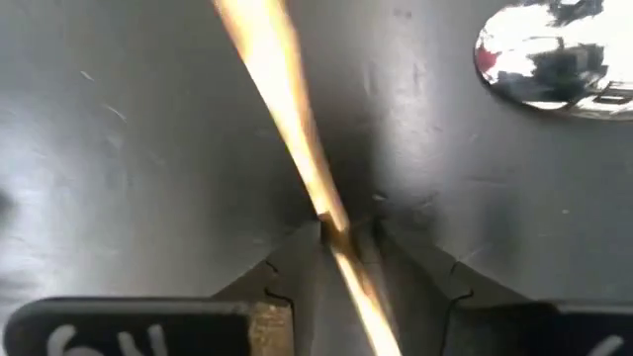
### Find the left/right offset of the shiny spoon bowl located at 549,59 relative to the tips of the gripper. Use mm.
56 mm to the right or so.

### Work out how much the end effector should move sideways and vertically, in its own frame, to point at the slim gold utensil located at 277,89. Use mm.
It's 24 mm to the left and 46 mm up.

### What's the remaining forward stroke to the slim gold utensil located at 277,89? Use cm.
Around 1.2 cm to go.

